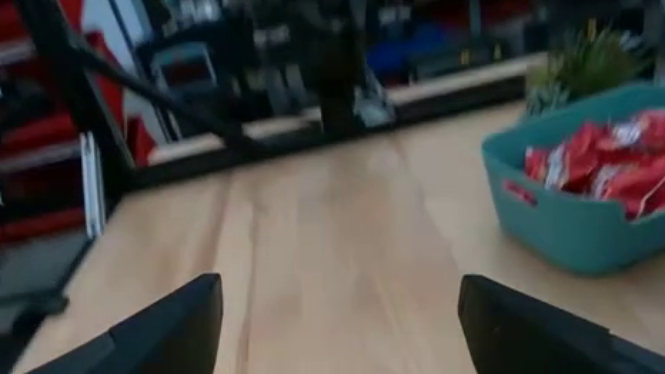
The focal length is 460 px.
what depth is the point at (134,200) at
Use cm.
70.0cm
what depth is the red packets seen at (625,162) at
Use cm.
36.7cm
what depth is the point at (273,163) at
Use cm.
71.6cm
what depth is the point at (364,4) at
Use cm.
48.5cm
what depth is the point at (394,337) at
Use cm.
35.3cm
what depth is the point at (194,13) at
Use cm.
261.7cm
